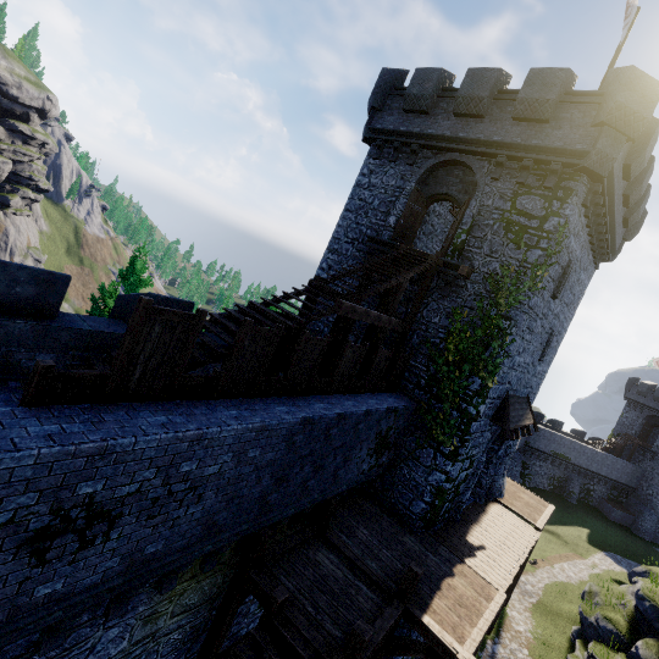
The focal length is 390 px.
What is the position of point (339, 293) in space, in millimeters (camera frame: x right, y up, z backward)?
(354, 1093, -11465)

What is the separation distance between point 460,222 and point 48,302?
45.2ft

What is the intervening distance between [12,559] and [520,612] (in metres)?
26.2

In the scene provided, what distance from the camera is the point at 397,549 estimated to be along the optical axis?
1270 cm

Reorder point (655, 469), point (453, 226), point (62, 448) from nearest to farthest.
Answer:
1. point (62, 448)
2. point (453, 226)
3. point (655, 469)

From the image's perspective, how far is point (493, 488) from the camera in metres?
20.1

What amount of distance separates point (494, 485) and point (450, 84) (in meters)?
19.4

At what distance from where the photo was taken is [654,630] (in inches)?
692

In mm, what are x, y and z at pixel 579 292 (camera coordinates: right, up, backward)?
(12707, 1918, -18912)

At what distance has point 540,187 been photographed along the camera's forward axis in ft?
43.8

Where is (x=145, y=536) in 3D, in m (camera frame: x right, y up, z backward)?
(-2.87, -3.25, -6.60)

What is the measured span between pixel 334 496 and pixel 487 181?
497 inches

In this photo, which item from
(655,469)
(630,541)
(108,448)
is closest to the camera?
(108,448)

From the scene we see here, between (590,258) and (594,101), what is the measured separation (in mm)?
7905

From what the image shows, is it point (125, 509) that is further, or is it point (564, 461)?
point (564, 461)

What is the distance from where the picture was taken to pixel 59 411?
5506mm

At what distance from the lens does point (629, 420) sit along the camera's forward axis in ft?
168

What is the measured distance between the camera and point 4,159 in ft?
226

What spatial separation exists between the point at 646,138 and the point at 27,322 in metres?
19.1

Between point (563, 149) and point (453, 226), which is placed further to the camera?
point (453, 226)

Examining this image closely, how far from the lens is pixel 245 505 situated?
27.9 feet

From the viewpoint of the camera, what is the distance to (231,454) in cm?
740

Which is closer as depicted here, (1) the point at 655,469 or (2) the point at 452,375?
(2) the point at 452,375
